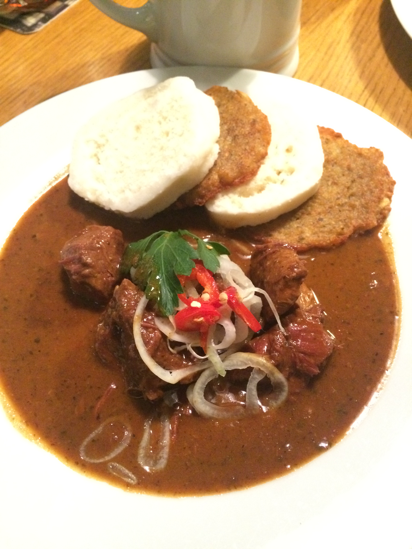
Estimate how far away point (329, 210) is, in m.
0.24
